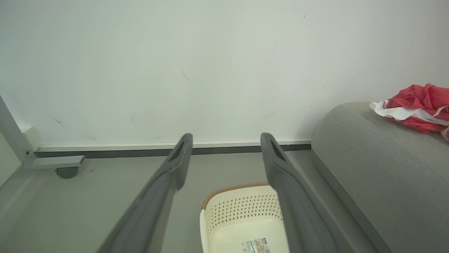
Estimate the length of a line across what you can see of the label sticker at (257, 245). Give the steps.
Real size ≈ 8.1 cm
Edge pixels: (240, 245), (268, 245)
Apparent size = 268 − 240 = 28 px
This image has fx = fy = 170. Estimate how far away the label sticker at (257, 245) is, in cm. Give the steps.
Distance from the camera = focal length × real size / apparent size = 170 × 8.1 / 28 = 49.2 cm
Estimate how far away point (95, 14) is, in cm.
45.0
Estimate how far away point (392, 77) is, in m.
0.74
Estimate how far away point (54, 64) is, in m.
0.49
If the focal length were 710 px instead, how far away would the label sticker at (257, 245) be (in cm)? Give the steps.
Distance from the camera = focal length × real size / apparent size = 710 × 8.1 / 28 = 205.4 cm
